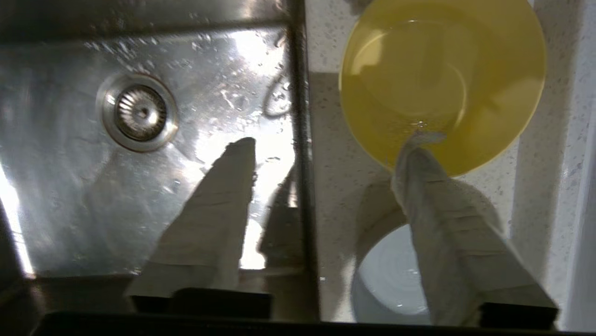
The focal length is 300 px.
<question>What's the distance from my viewpoint to the spot at (229, 137)?
[A] 73.2cm [B] 44.4cm</question>
<answer>B</answer>
